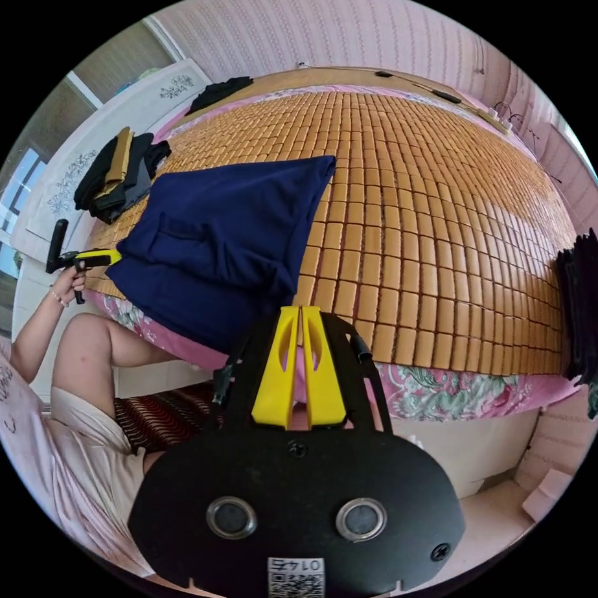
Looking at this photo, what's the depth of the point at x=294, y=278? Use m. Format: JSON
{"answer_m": 0.215}
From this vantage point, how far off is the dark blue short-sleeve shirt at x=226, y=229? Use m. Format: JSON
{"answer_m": 0.259}
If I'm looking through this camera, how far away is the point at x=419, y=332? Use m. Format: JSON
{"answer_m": 0.184}
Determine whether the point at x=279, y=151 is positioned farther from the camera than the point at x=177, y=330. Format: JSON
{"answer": true}
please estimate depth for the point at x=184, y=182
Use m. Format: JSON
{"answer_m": 0.330}
